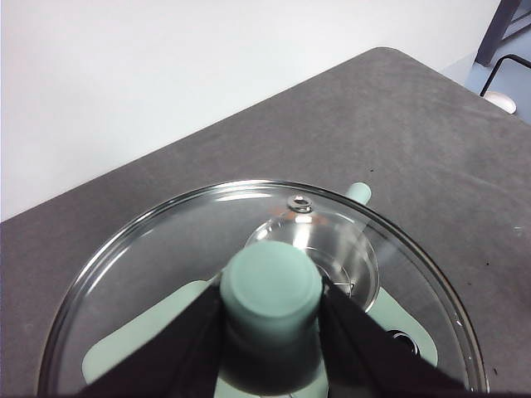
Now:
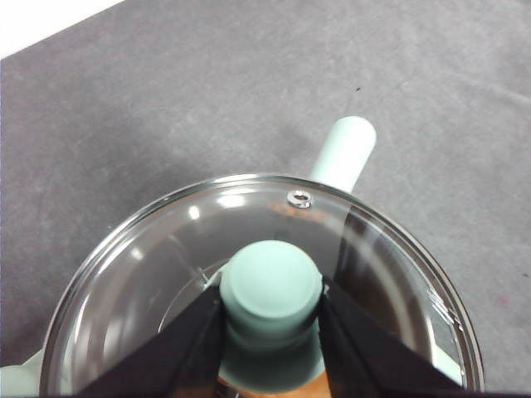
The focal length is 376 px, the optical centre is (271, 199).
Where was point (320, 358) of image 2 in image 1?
moved
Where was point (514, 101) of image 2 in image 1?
[475, 182]
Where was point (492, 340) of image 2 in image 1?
hidden
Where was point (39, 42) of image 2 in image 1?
[186, 136]
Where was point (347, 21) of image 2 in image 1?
[367, 130]
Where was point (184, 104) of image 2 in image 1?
[267, 174]
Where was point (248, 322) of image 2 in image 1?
moved
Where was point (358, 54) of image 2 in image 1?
[373, 150]
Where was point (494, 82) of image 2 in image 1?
[462, 170]
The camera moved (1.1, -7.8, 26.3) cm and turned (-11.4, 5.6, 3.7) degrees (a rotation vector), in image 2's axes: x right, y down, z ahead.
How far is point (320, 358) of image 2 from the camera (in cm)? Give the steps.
In image 1: it moved, so can't triangulate
Depth by eye ≈ 12.2 cm
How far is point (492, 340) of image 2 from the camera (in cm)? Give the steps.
In image 1: hidden, so can't triangulate
Depth by eye ≈ 31.6 cm
